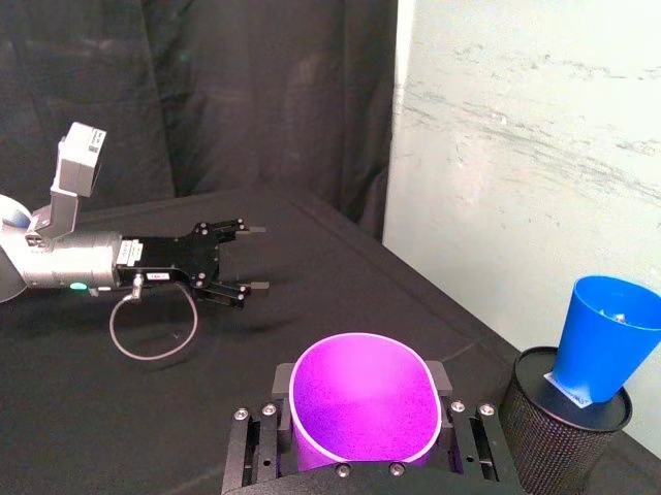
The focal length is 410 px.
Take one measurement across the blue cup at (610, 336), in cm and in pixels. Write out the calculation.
True size ≈ 9.4 cm
Opposite edges: (594, 401), (625, 282)
Size in pixels = √((625 - 594)² + (401 - 282)²) = 123 px
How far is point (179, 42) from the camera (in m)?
0.719
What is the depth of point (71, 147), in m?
0.295
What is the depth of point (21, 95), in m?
0.641
